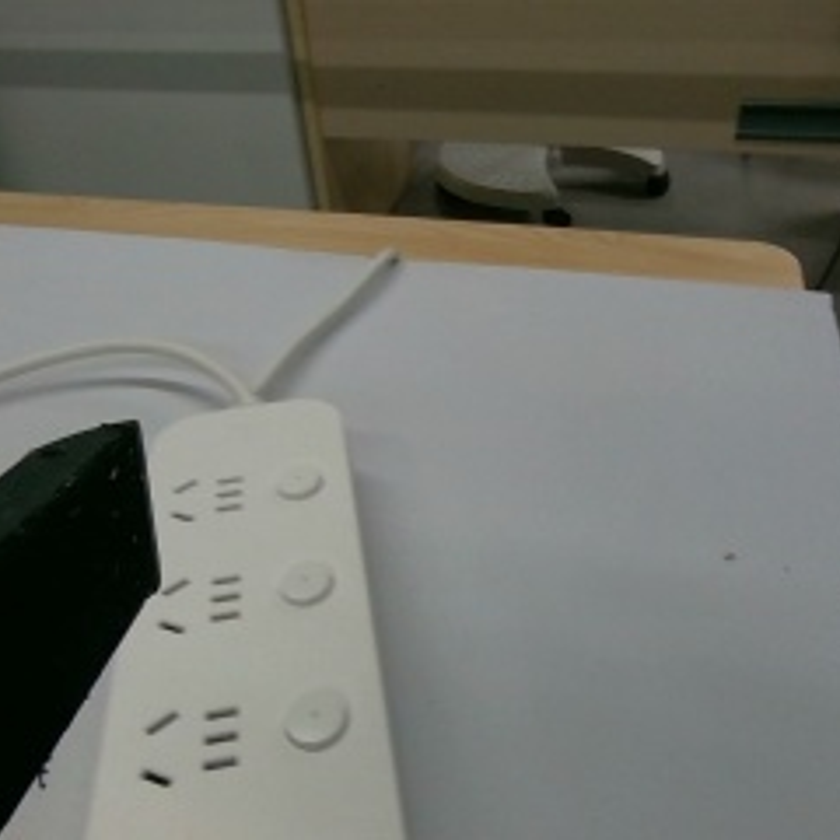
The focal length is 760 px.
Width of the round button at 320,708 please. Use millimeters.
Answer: It measures about 14 mm.
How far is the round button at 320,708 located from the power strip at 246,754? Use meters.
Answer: Approximately 0.018 m.
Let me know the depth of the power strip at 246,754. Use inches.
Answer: 6.6 in from the camera.
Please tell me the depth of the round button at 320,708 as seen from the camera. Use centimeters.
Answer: It's about 17.4 cm away.
